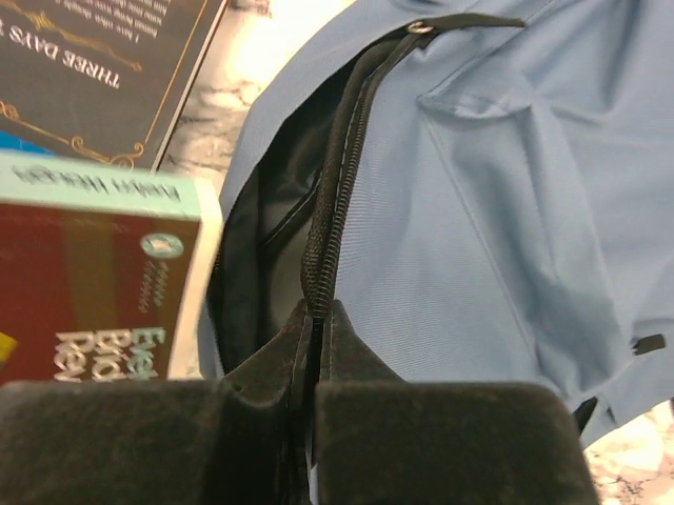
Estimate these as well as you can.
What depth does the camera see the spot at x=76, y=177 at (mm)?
112
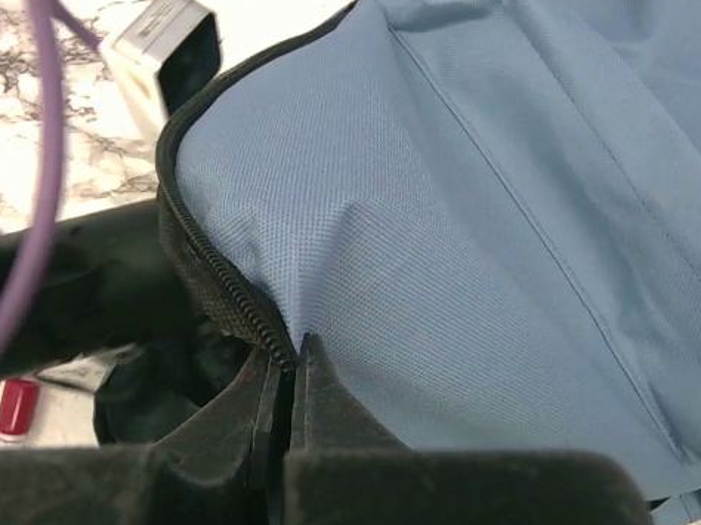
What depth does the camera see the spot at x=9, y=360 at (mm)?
201
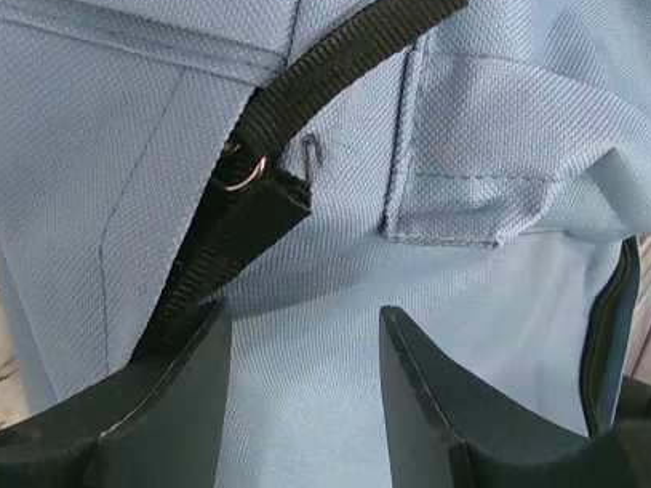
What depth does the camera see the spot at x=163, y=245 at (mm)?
109
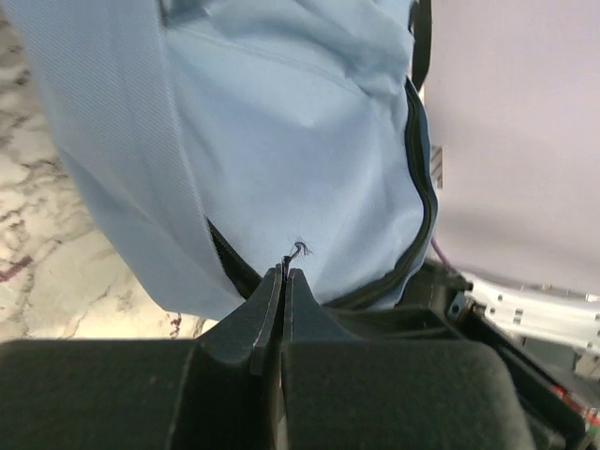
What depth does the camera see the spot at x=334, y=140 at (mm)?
257
